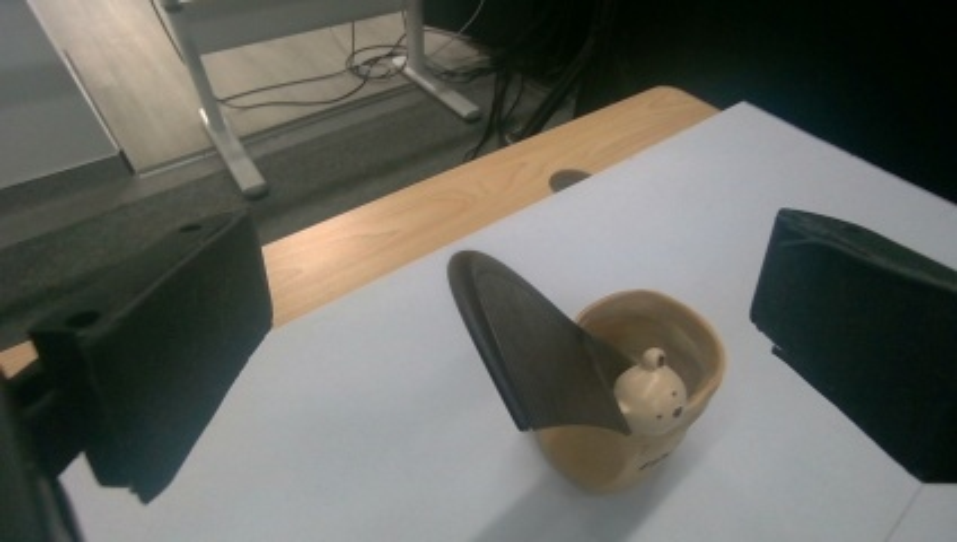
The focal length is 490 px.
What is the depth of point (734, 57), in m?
1.215
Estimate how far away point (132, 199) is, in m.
1.313
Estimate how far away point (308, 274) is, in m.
0.375
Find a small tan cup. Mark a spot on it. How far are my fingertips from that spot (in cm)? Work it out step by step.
Where the fingertips would meet: pixel (500, 249), depth: about 10.8 cm
Small tan cup: pixel (639, 321), depth: about 25.9 cm
Forward = object depth - fingertip depth = 25.9 - 10.8 = 15.1 cm
Right of the fingertips: about 8.0 cm
Down from the fingertips: about 3.1 cm
Straight-line distance = sqrt(forward^2 + right^2 + down^2) = sqrt(15.1^2 + 8.0^2 + 3.1^2) = 17.4 cm
